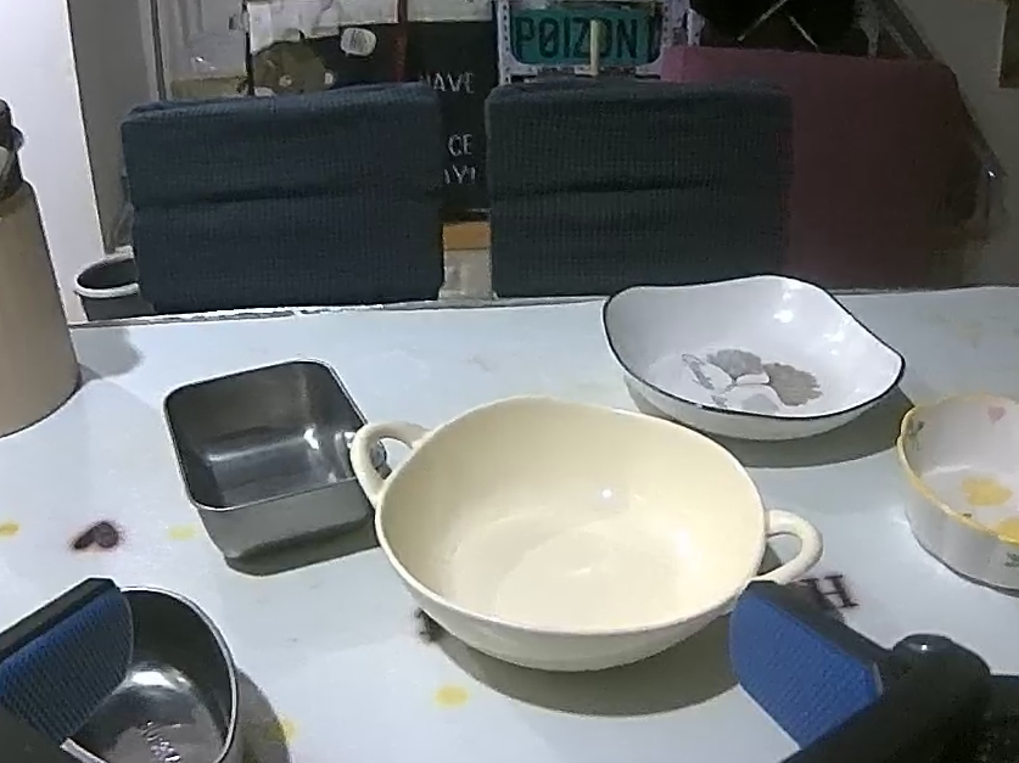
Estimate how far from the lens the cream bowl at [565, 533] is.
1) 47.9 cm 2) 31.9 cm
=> 1
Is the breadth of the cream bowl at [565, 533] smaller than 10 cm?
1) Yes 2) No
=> 2
